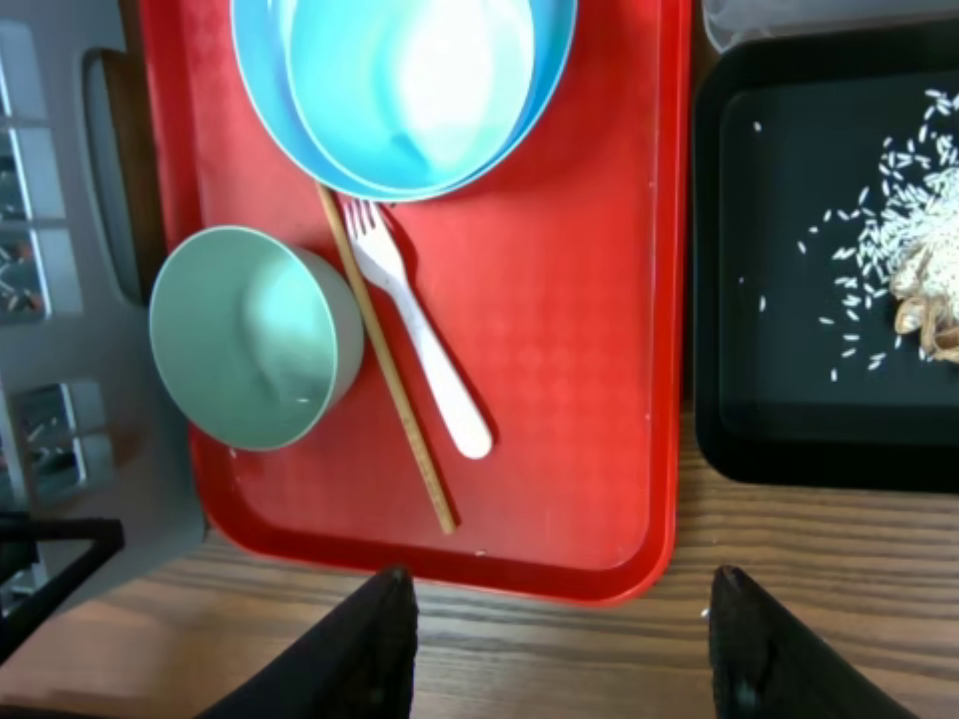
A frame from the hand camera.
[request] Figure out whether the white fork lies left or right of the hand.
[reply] Left.
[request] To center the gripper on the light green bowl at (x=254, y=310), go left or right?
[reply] Left.
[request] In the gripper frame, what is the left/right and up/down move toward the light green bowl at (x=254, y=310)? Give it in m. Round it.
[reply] Left: 0.18 m, down: 0.06 m.
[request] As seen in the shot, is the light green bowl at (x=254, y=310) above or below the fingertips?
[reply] Above.
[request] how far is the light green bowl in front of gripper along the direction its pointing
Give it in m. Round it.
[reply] 0.29 m.
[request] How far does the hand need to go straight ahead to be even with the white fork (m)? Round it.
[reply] 0.27 m.
